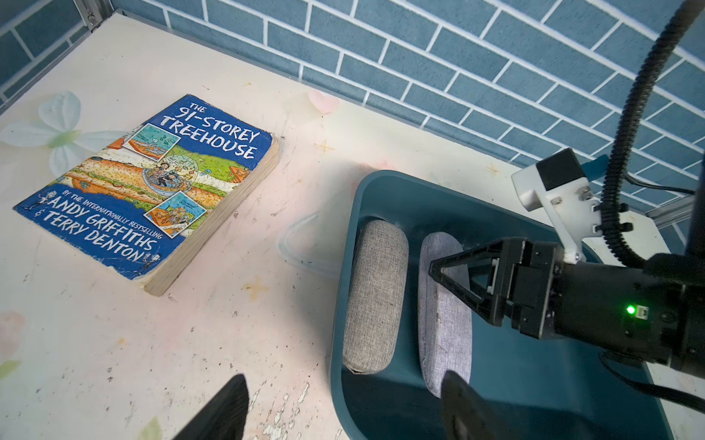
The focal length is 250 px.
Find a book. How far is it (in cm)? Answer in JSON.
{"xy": [138, 206], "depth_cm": 22.9}
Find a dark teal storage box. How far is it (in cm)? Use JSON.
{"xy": [547, 385], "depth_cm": 30.2}
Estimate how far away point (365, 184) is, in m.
0.260
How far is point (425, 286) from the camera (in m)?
0.252
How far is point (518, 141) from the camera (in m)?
0.491
